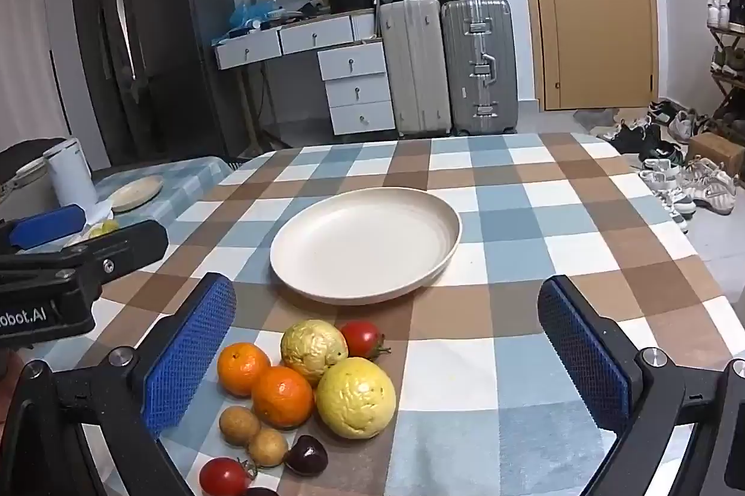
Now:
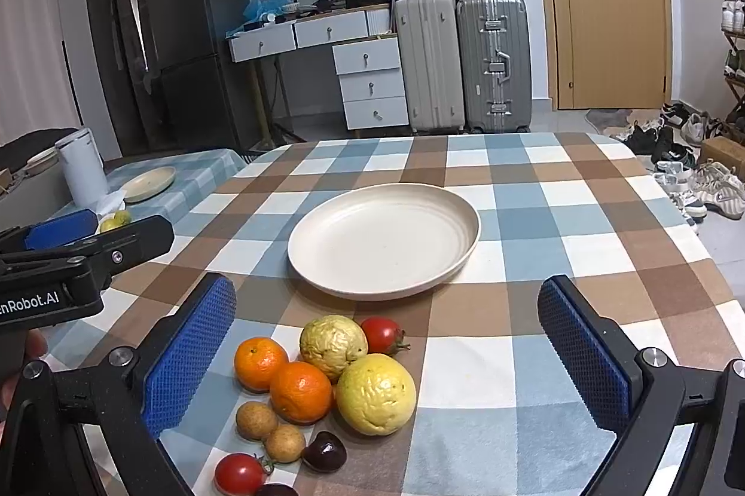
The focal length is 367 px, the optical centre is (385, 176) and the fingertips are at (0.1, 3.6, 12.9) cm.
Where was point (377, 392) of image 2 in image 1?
[355, 396]
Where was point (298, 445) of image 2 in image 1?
[280, 449]
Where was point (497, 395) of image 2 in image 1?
[480, 397]
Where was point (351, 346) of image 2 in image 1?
[330, 350]
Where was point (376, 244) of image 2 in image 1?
[358, 248]
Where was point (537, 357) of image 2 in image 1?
[521, 358]
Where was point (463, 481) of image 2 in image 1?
[446, 484]
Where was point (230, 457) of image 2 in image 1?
[214, 461]
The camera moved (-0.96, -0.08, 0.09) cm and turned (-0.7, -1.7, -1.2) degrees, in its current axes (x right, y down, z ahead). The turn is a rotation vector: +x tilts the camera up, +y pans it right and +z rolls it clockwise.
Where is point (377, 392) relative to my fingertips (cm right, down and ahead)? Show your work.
In image 1: (355, 396)
Lens distortion: too large to triangulate
Depth by eye ≈ 18.4 cm
Right of the camera ≈ -0.5 cm
Down from the camera ≈ 12.4 cm
From the fingertips = (right, down, depth) - fingertips = (-0.5, 12.4, 18.4) - (0.1, 3.6, 12.9) = (-0.6, 8.8, 5.5) cm
Between the fingers? no
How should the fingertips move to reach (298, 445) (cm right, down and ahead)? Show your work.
In image 1: (280, 449)
Lens distortion: too large to triangulate
Depth by eye ≈ 17.4 cm
Right of the camera ≈ -5.3 cm
Down from the camera ≈ 16.4 cm
From the fingertips = (right, down, depth) - fingertips = (-5.3, 16.4, 17.4) - (0.1, 3.6, 12.9) = (-5.4, 12.8, 4.5) cm
Between the fingers? no
